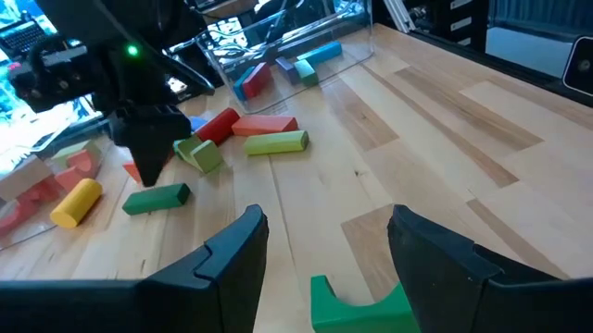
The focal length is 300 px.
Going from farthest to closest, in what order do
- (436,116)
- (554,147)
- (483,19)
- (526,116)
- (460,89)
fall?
(483,19) → (460,89) → (436,116) → (526,116) → (554,147)

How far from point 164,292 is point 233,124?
38.0cm

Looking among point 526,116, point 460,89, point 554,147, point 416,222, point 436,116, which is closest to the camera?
point 416,222

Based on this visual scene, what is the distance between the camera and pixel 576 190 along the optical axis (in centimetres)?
19.7

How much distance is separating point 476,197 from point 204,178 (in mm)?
278

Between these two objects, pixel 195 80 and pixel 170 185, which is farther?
pixel 170 185

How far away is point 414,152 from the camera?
0.27 m

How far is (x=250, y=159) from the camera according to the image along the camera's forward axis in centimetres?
35.5

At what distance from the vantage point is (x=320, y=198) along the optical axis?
0.27 metres

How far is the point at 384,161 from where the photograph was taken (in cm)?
27.8

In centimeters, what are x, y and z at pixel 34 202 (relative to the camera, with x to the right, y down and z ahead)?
(-37.5, 4.7, 42.0)

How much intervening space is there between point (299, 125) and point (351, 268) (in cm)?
21.4

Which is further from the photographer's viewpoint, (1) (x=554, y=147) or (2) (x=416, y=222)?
(1) (x=554, y=147)

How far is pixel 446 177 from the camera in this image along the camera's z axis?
241mm

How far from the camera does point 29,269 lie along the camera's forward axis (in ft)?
1.06

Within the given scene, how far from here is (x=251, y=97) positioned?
0.43 meters

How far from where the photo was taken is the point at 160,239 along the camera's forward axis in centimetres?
29.5

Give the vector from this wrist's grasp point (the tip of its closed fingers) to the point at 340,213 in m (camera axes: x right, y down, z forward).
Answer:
(0.024, 0.017, 0.138)

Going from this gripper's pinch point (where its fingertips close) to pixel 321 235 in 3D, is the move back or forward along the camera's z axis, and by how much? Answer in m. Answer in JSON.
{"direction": "forward", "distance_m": 0.127}

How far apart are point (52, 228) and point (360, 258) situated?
395 millimetres

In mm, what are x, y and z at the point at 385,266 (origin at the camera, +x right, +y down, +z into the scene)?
(57, 65, 199)

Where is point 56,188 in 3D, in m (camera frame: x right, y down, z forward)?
(-0.353, 0.028, 0.430)

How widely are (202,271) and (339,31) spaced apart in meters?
0.45

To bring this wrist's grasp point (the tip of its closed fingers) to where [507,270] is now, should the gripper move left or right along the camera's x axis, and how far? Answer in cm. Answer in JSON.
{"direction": "right", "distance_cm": 3.2}

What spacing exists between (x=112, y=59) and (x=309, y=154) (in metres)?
0.20

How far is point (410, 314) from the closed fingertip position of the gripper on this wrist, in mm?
78

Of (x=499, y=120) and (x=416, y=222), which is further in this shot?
(x=499, y=120)
